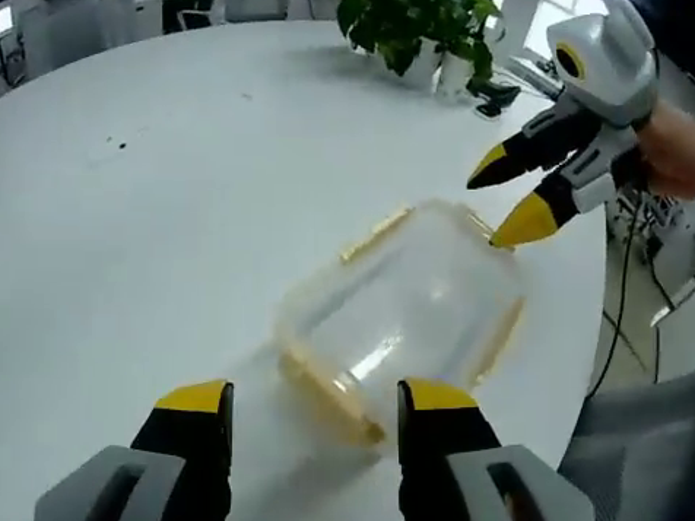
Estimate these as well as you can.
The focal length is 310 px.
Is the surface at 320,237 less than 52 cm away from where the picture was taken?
Yes.
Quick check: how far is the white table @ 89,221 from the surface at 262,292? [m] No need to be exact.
0.20 m.
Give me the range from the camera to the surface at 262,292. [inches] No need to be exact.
9 in.
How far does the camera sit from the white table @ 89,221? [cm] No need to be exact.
23 cm.
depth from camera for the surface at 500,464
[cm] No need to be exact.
5 cm.
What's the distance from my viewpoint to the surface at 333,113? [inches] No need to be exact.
17 in.
